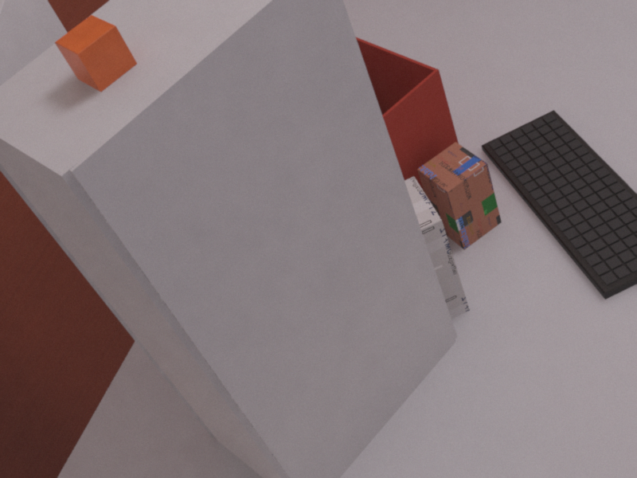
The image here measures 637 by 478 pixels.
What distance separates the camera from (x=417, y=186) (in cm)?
112.3

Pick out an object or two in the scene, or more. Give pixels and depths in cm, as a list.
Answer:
- box (461, 193): 120.8 cm
- block (96, 52): 71.2 cm
- keyboard (573, 197): 125.5 cm

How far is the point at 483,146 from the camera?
4.554 ft

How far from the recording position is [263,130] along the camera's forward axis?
31.10 inches

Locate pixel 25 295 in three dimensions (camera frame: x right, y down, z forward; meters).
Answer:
(-0.504, 0.098, 1.507)

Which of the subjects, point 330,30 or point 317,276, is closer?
point 330,30

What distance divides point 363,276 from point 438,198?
0.305 meters

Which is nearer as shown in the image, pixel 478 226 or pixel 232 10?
pixel 232 10

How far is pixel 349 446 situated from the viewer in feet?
3.552

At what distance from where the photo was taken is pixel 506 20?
5.283 ft

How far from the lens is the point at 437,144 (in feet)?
4.210

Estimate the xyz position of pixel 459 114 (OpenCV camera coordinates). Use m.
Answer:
(0.239, -0.211, 1.478)

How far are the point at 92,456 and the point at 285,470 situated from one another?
367mm

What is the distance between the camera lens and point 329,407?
102.2cm

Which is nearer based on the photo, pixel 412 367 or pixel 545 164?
pixel 412 367

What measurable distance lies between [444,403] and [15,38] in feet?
2.191

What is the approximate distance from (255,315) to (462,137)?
685 mm

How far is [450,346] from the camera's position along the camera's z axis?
1169mm
